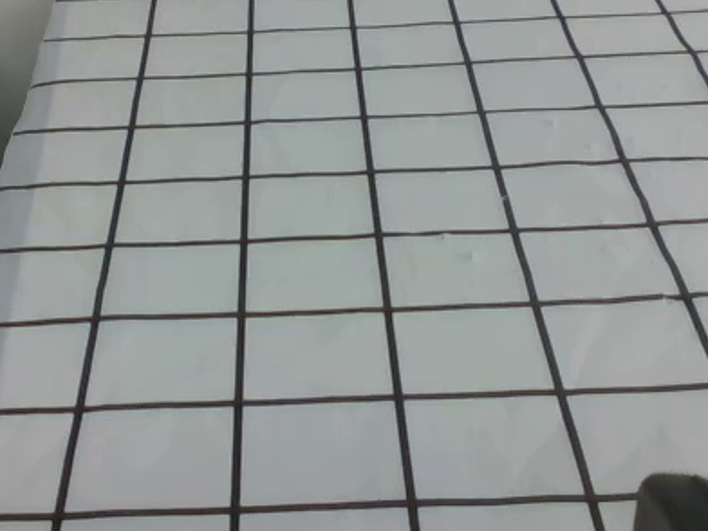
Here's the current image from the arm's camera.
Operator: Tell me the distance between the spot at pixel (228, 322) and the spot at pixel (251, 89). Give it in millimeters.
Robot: 156 millimeters
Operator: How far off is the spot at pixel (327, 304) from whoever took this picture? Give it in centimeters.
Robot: 38.4 centimeters
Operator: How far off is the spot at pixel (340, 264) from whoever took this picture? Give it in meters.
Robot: 0.401 meters
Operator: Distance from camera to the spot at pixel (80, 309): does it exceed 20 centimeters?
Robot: yes
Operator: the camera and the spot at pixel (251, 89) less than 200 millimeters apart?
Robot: no
